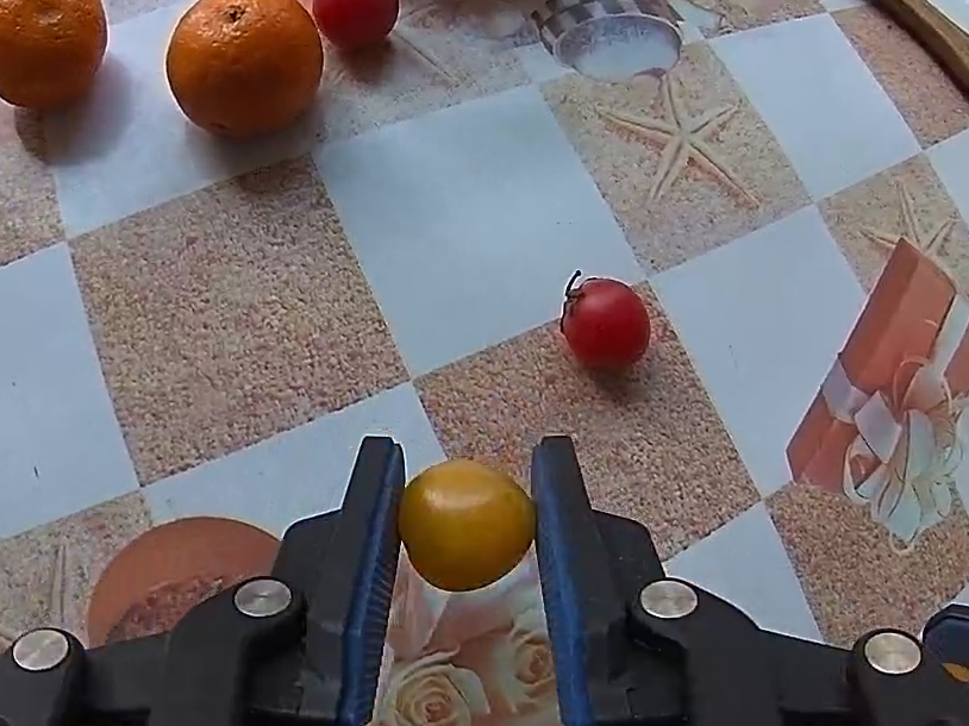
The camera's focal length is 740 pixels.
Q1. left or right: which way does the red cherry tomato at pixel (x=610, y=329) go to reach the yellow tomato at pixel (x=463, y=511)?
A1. left

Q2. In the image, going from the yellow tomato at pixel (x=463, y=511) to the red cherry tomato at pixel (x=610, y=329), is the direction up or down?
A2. up

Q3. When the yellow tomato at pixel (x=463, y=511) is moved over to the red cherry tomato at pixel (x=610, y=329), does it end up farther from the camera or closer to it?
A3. farther

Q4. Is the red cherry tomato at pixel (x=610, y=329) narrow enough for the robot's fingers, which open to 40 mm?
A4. yes

